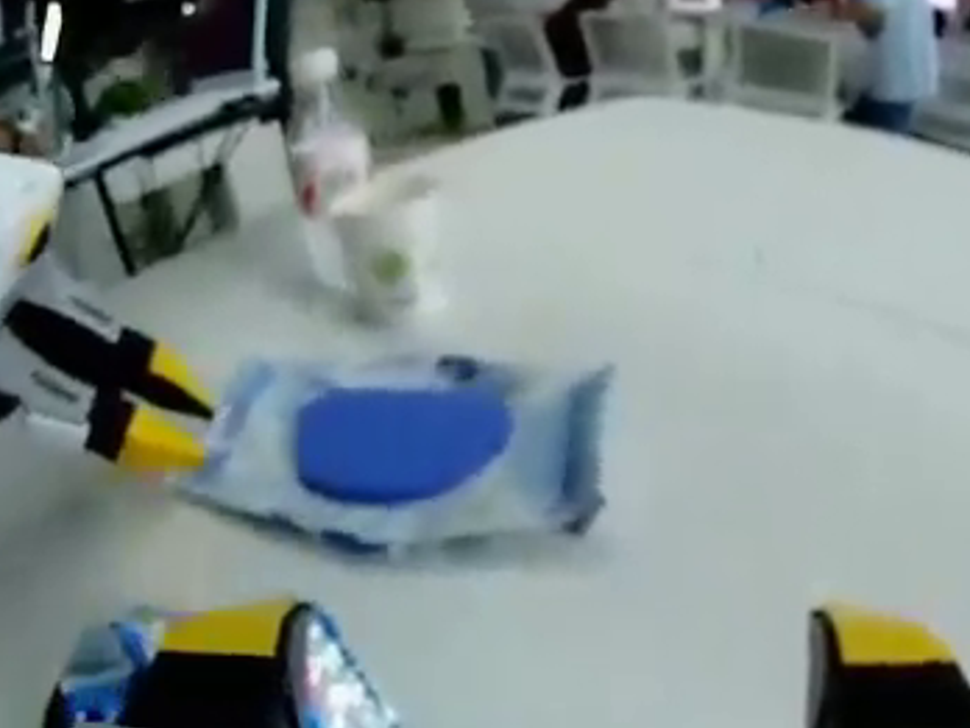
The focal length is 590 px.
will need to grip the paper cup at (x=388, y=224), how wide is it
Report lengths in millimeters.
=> about 57 mm
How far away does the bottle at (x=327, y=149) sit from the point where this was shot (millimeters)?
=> about 367 mm
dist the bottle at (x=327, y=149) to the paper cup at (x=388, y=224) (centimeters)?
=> about 9.4 cm
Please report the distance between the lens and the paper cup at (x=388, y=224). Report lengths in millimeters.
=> about 330 mm
